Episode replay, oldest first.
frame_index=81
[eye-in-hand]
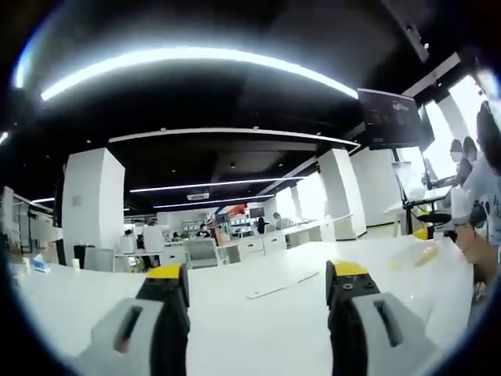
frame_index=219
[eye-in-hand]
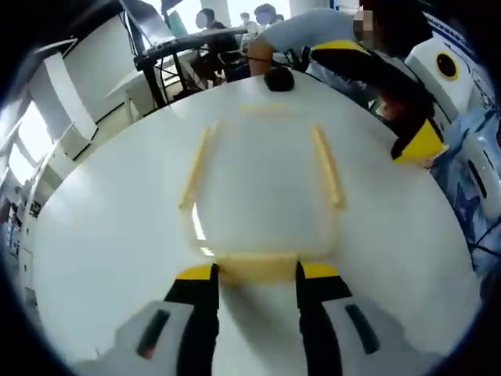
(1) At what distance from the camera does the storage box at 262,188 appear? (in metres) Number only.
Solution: 0.16
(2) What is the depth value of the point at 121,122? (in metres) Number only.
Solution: 2.18
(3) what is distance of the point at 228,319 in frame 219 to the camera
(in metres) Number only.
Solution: 0.10
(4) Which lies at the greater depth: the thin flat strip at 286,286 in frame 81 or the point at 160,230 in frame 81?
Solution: point at 160,230 in frame 81
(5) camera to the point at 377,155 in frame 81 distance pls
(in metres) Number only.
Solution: 3.94
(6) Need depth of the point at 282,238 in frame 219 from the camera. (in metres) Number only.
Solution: 0.13
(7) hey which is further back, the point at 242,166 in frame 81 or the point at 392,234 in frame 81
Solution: point at 242,166 in frame 81
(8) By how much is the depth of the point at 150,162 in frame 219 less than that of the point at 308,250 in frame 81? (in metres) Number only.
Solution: 0.79
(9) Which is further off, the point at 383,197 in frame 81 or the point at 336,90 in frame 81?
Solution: point at 383,197 in frame 81
